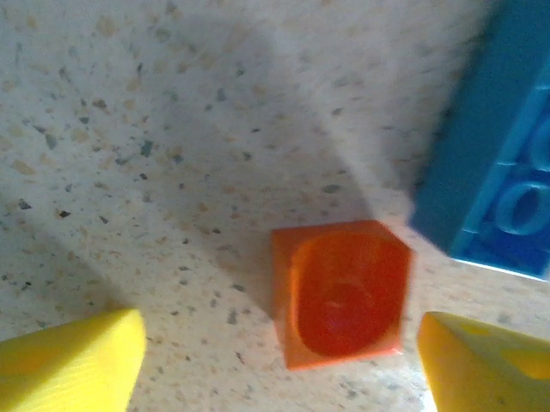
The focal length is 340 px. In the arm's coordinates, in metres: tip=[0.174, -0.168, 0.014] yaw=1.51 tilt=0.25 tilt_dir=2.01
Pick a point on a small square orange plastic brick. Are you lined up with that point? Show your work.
Small square orange plastic brick: at (339, 292)
Spot straight below the gripper: (279, 328)
Error right in the image: about 0.017 m
Error up in the image: about 0.010 m
Image right, in the arm's axes = (cos(yaw), sin(yaw)) = (cos(1.51), sin(1.51)) = (0.061, 0.998)
Image up, in the arm's axes = (-sin(yaw), cos(yaw)) = (-0.998, 0.061)
Move = error right * image right + error up * image up = 0.017 * (0.061, 0.998) + 0.010 * (-0.998, 0.061) = (-0.009, 0.018) m
Goal = tip + move = (0.174, -0.168) + (-0.009, 0.018) = (0.165, -0.150) m
Length of the move = sqrt((-0.009)^2 + 0.018^2) = 0.02012 m
Lined up (within 0.02 m)? 0.02012 >= 0.02, so no
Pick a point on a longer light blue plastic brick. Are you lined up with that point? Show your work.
Longer light blue plastic brick: at (498, 172)
Spot straight below the gripper: (279, 328)
Error right in the image: about 0.046 m
Error up in the image: about 0.047 m
Image right, in the arm's axes = (cos(yaw), sin(yaw)) = (cos(1.51), sin(1.51)) = (0.061, 0.998)
Image up, in the arm's axes = (-sin(yaw), cos(yaw)) = (-0.998, 0.061)
Move = error right * image right + error up * image up = 0.046 * (0.061, 0.998) + 0.047 * (-0.998, 0.061) = (-0.044, 0.049) m
Goal = tip + move = (0.174, -0.168) + (-0.044, 0.049) = (0.130, -0.119) m
Length of the move = sqrt((-0.044)^2 + 0.049^2) = 0.066 m
Lined up (within 0.02 m)? 0.066 >= 0.02, so no
